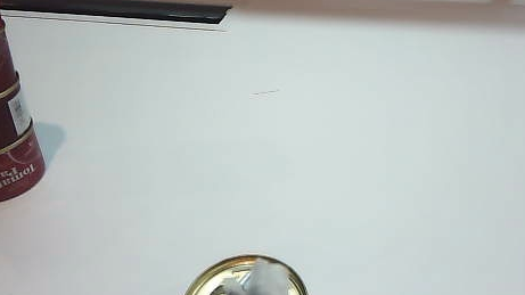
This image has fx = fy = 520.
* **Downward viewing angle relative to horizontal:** 36°
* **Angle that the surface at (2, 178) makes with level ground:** 90°
